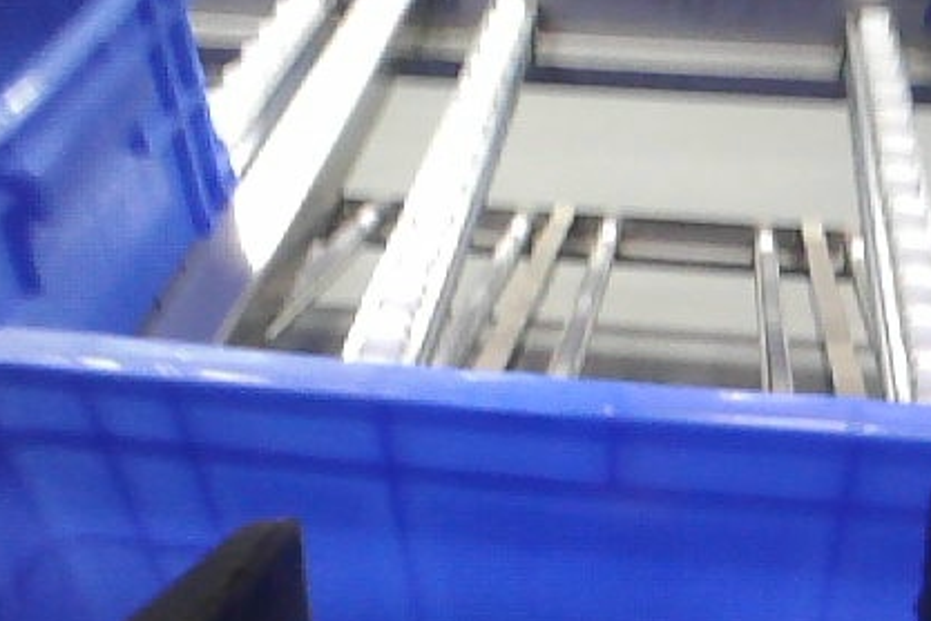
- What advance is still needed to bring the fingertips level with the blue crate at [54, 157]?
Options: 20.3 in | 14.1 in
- 14.1 in
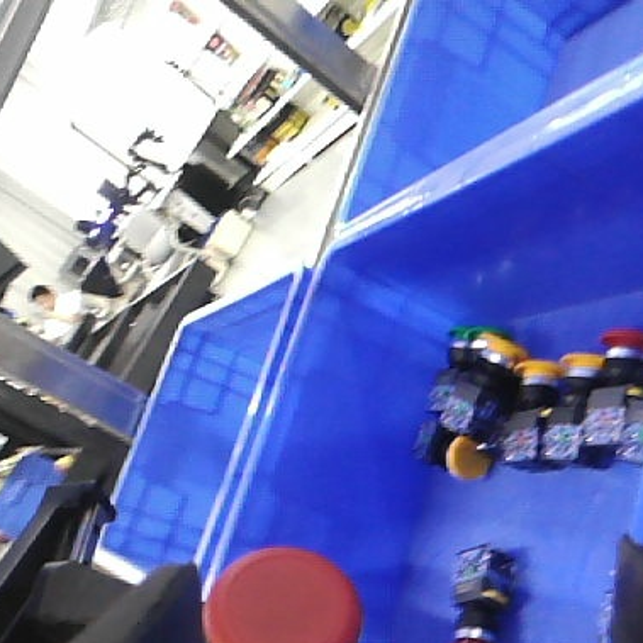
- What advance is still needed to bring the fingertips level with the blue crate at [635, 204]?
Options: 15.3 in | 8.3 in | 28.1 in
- 15.3 in
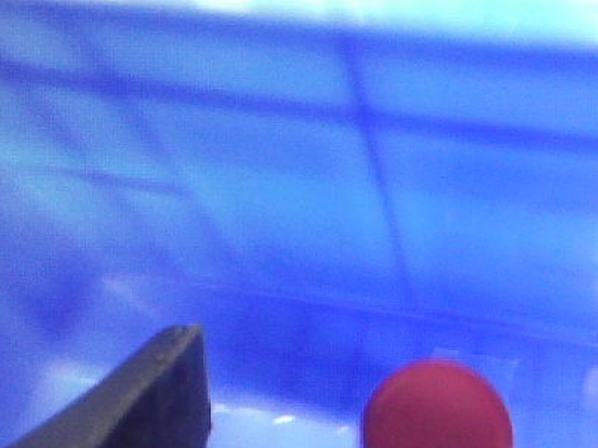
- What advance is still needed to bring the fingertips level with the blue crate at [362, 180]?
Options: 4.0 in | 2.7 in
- 4.0 in
